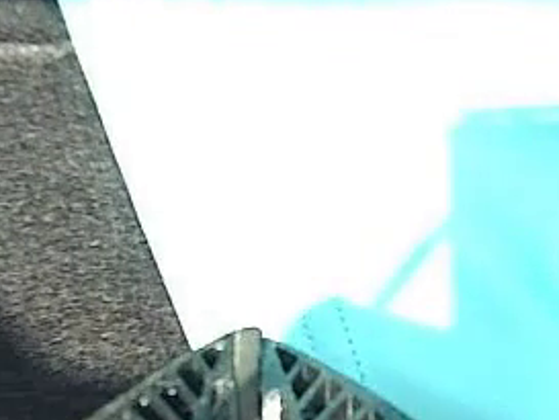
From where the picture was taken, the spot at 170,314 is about 17.1 cm away.
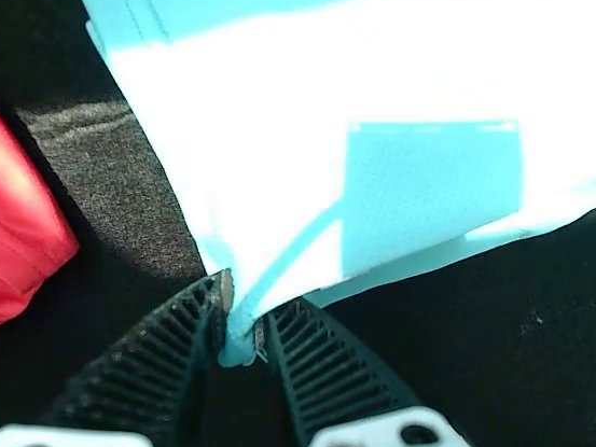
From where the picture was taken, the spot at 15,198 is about 17.5 cm away.
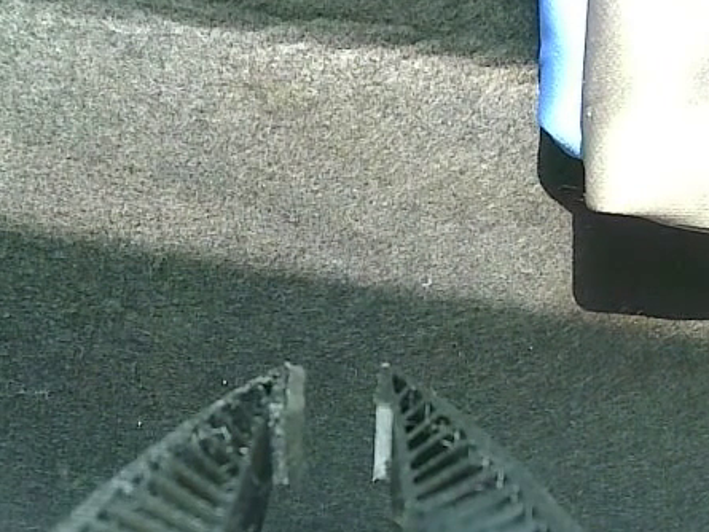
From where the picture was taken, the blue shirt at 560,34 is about 21.8 cm away.
